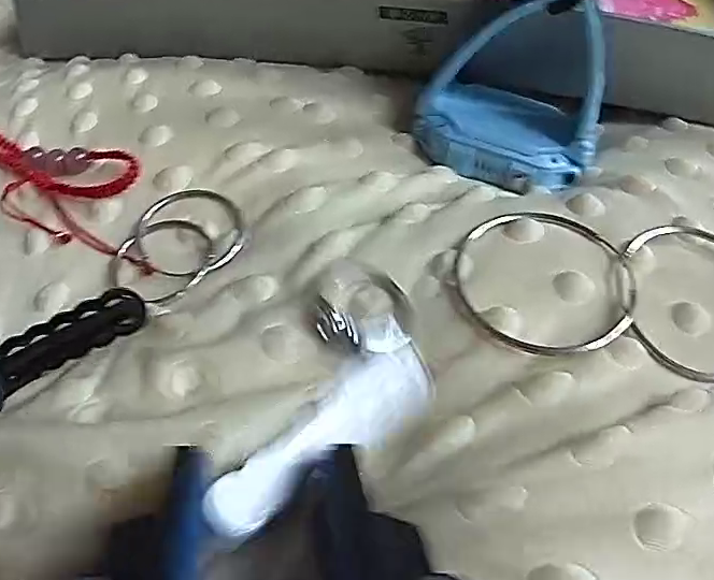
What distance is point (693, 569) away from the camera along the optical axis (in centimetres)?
9.7

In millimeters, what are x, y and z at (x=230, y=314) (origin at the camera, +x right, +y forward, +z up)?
(-29, 153, -6)

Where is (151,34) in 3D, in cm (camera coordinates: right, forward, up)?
(-7.8, 23.6, 10.1)

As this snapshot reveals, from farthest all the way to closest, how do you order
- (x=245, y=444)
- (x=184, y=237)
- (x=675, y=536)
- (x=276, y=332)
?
(x=184, y=237), (x=276, y=332), (x=245, y=444), (x=675, y=536)

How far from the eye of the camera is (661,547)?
0.100 m

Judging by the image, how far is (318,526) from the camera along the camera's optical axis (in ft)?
0.321

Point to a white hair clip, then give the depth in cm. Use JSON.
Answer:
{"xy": [324, 421], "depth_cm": 12.5}

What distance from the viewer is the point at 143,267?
16.7cm

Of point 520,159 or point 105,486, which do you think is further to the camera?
point 520,159

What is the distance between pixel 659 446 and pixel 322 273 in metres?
0.087

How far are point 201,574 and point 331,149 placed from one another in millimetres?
131

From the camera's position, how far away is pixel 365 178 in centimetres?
18.5

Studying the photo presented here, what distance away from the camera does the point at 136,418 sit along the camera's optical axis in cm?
13.1

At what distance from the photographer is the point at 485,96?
0.207m

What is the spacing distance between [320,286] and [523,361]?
0.166 feet

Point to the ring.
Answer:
(356, 314)

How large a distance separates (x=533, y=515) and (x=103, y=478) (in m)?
0.082

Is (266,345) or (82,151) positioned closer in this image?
(266,345)

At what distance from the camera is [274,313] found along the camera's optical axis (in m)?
0.151
